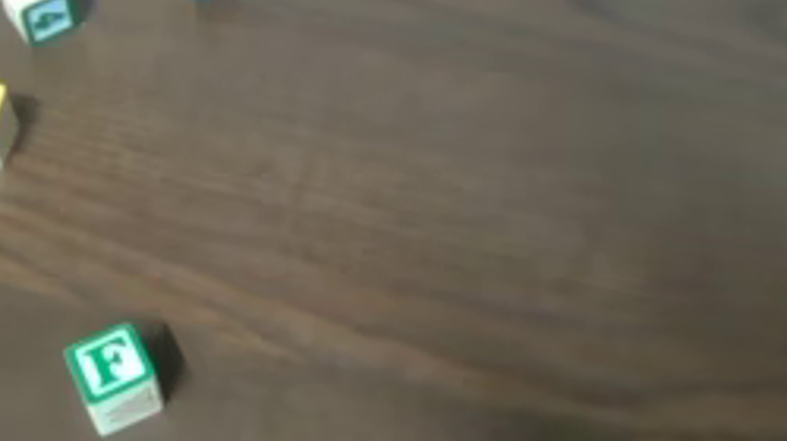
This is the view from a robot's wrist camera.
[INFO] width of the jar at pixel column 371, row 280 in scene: not visible
